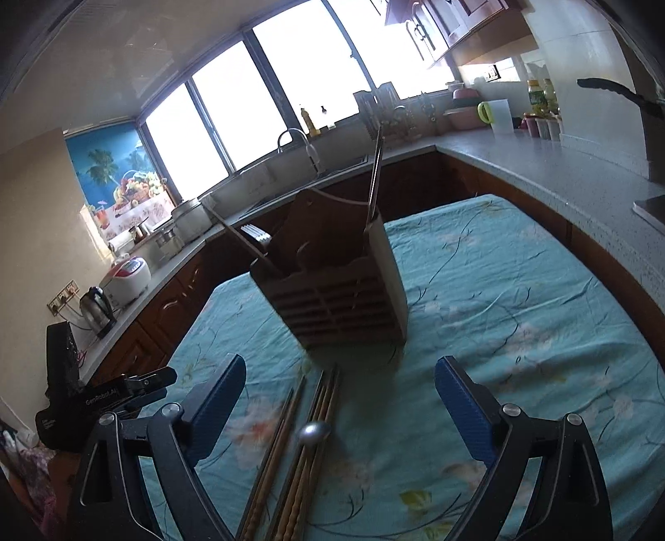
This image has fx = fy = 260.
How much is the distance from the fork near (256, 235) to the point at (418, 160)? The distance is about 1022 mm.
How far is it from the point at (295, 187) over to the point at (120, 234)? ~1315 mm
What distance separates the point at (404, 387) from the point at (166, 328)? They're about 1213 mm apart.
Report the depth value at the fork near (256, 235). Somewhere near 308 mm.
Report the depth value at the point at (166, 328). Its depth is about 1037 mm.
